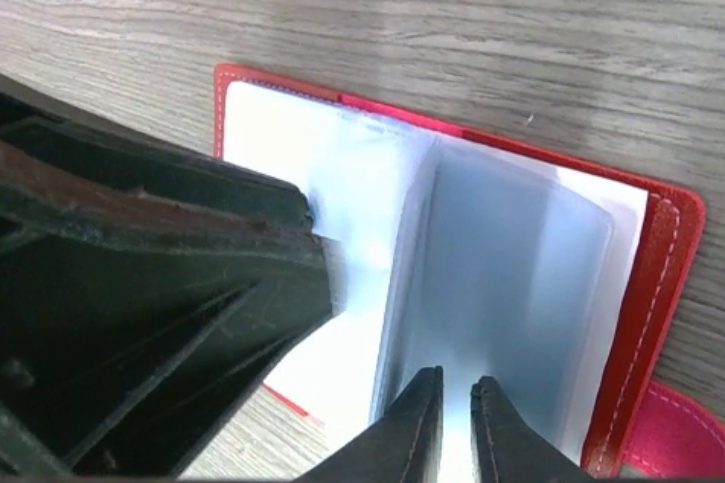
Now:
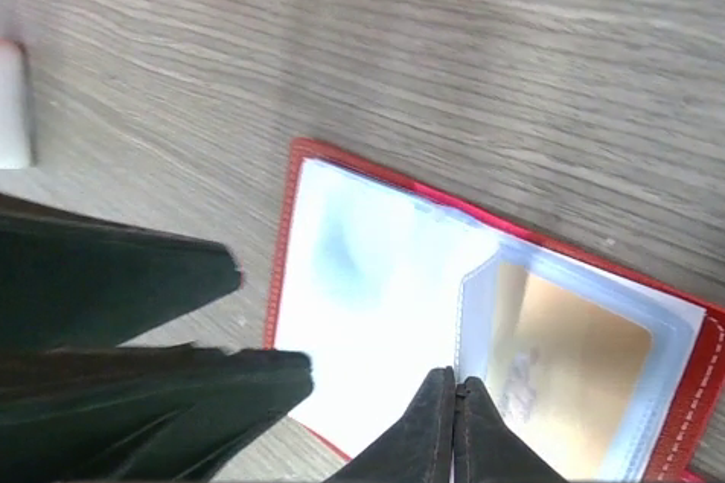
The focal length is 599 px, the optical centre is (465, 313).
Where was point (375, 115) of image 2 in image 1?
[283, 31]
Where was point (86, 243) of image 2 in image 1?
moved
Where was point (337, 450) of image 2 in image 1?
[291, 408]
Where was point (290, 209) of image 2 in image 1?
[216, 155]
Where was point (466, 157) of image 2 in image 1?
[377, 57]
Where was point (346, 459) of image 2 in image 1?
[300, 416]
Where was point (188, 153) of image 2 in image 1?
[115, 115]
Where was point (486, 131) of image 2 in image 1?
[393, 23]
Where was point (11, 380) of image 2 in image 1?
moved
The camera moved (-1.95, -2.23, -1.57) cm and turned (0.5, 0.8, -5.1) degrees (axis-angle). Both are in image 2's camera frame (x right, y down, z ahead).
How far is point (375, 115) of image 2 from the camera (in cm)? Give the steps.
Same point in image 1: (283, 31)
Lens distortion: small
With the camera's turn undone = (283, 31) rotated by (-0.5, -0.8, 5.1) degrees = (300, 21)
Shift in y = 21 - 115 = -94 px
Pixels from centre = 21 - 313 = -292 px
Depth = (focal length * move down - pixels from centre * move ahead) / shift = (599 * (-2.23) - (-292) * (-1.57)) / (-94) = (-1335.77 - 458.44) / (-94) = -1794.21 / (-94) = 19.1 cm
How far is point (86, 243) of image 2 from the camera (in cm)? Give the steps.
Same point in image 1: it moved, so can't triangulate
Depth ≈ 15.0 cm
